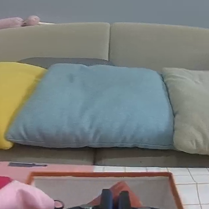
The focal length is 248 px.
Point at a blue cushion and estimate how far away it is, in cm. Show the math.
Pixel: (93, 104)
Endpoints: (23, 105), (171, 107)
Apparent size = sqrt((171 - 23)^2 + (107 - 105)^2) = 148 px
True size ≈ 39.6 cm
Distance from the camera = focal length * true size / apparent size = 248 * 39.6 / 148 = 66.4 cm
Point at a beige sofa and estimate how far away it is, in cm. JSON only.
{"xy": [185, 48], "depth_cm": 114.8}
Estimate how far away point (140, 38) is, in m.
1.156
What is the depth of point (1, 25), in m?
1.245
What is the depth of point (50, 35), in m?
1.183
